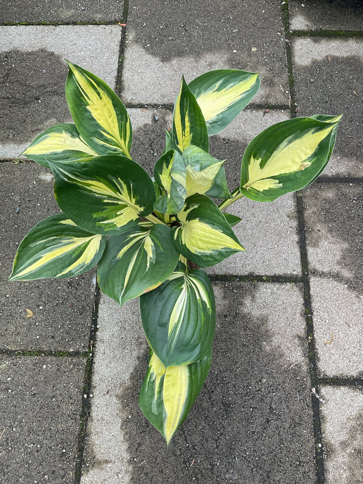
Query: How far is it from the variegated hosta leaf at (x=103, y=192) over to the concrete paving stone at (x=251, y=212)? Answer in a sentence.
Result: The distance separating the variegated hosta leaf at (x=103, y=192) and the concrete paving stone at (x=251, y=212) is roughly 40.6cm.
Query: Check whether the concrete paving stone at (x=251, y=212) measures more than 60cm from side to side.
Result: no
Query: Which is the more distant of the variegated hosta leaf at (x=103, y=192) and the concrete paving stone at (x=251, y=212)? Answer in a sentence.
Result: From the camera's viewpoint, the farther of the variegated hosta leaf at (x=103, y=192) and the concrete paving stone at (x=251, y=212) is the concrete paving stone.
